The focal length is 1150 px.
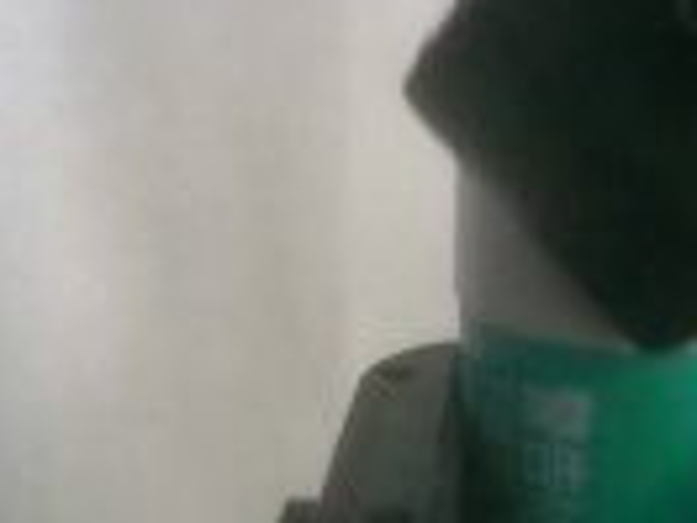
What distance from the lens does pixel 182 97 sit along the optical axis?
14.9 cm

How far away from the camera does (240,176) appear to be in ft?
0.515

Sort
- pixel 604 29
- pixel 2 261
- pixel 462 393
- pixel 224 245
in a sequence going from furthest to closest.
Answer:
pixel 224 245 > pixel 2 261 > pixel 462 393 > pixel 604 29

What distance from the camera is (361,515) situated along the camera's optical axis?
0.076 meters

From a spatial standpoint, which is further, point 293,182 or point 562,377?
point 293,182

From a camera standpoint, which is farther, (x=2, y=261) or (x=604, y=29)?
(x=2, y=261)

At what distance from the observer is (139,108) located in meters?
0.142

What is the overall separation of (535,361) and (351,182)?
10.2 cm

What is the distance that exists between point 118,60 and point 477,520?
3.02 inches

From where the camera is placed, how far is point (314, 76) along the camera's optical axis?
0.175m

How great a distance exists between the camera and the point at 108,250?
134mm

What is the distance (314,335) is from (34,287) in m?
0.051

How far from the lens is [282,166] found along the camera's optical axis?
0.165m

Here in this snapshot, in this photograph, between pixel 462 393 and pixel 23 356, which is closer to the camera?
pixel 462 393

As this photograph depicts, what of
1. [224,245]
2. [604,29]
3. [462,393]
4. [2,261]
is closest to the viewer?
[604,29]

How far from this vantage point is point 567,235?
65 millimetres

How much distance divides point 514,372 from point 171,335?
67 millimetres

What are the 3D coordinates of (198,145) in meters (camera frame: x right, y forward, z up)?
(-0.018, 0.150, 0.014)

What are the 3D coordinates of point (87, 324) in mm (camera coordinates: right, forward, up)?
(-28, 129, -7)

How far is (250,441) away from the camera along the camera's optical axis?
5.93 inches

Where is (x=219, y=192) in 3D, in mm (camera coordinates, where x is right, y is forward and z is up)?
(-16, 152, 9)

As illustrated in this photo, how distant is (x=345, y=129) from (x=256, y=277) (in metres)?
0.036

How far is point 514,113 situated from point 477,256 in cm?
2.2
